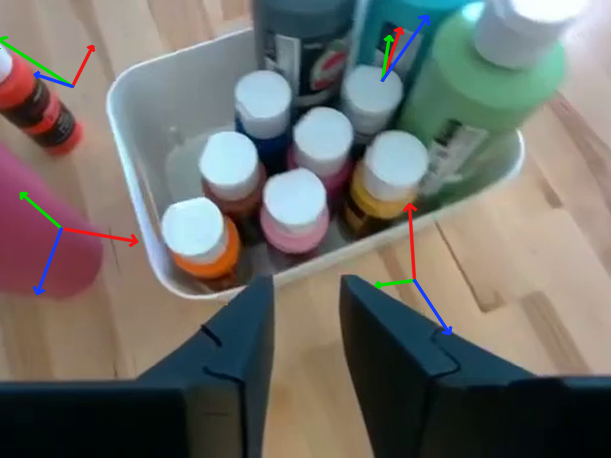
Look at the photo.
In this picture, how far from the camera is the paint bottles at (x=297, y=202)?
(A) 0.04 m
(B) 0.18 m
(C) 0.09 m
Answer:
(B) 0.18 m
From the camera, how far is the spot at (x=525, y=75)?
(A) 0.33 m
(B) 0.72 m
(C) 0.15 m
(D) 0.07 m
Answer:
(C) 0.15 m
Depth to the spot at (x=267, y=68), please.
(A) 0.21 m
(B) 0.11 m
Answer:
(A) 0.21 m
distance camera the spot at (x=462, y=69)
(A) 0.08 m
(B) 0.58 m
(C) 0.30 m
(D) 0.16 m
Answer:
(D) 0.16 m
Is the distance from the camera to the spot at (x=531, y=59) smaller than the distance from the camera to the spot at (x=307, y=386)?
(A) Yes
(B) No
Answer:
(A) Yes
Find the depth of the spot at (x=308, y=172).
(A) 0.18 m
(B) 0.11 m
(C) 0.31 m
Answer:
(A) 0.18 m
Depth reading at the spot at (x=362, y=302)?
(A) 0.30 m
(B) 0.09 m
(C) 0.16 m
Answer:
(B) 0.09 m
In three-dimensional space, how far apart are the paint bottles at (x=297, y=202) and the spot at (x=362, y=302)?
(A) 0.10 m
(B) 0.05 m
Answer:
(A) 0.10 m
